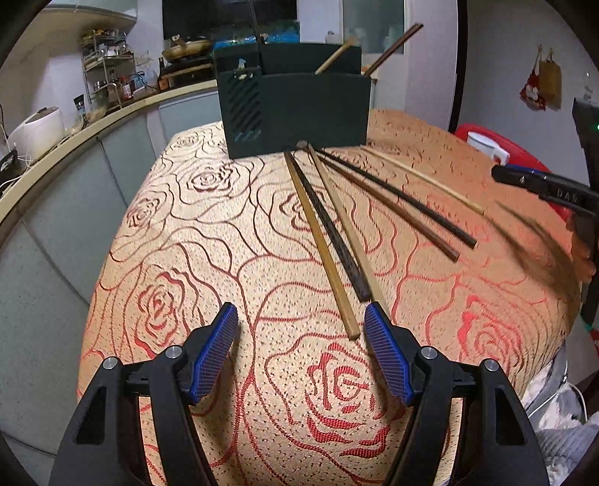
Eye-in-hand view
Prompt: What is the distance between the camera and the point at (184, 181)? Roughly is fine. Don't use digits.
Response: Twenty-seven centimetres

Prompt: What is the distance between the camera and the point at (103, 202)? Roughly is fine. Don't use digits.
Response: Fifty-six centimetres

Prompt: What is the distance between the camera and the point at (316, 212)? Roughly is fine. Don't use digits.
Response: Twenty-one centimetres

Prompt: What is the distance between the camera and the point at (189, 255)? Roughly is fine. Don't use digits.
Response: Seventeen centimetres

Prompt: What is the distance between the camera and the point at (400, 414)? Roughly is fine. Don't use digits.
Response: Nine centimetres

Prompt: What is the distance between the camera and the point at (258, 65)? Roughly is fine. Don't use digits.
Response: Twenty-three centimetres

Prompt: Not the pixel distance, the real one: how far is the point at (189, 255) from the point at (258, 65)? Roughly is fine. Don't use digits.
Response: Twenty-four centimetres

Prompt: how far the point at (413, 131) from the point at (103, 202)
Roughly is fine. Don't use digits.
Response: Ninety-one centimetres

